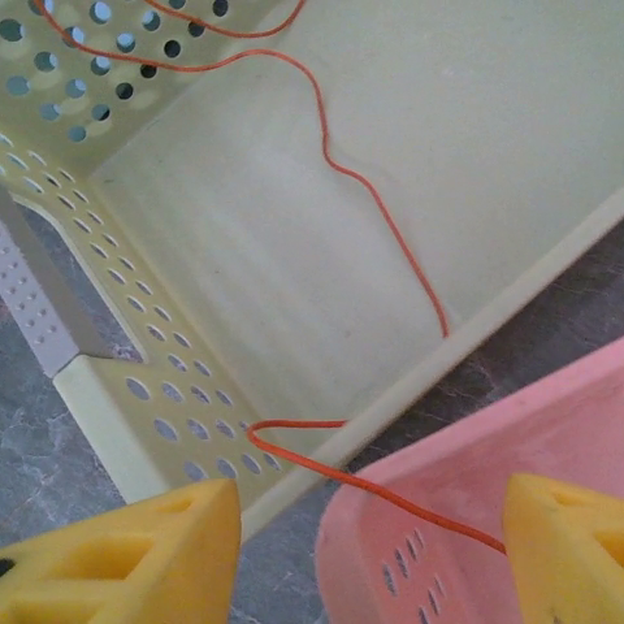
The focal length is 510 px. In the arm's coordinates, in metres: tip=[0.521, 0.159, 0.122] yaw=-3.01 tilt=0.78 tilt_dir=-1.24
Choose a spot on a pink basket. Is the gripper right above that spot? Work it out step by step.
Pink basket: at (622, 403)
Where the gripper would land: (382, 495)
Error right in the picture: about 0.071 m
Error up in the picture: about 0.027 m
Picture right, in the arm's axes = (cos(yaw), sin(yaw)) = (cos(-3.01), sin(-3.01)) = (-0.991, -0.131)
Picture up, in the arm's axes = (-sin(yaw), cos(yaw)) = (0.131, -0.991)
Move = error right * picture right + error up * picture up = 0.071 * (-0.991, -0.131) + 0.027 * (0.131, -0.991) = (-0.067, -0.036) m
Goal = tip + move = (0.521, 0.159) + (-0.067, -0.036) = (0.454, 0.123) m
Distance to move = sqrt((-0.067)^2 + (-0.036)^2) = 0.076 m
Lined up (within 0.02 m)? 0.076 >= 0.02, so no
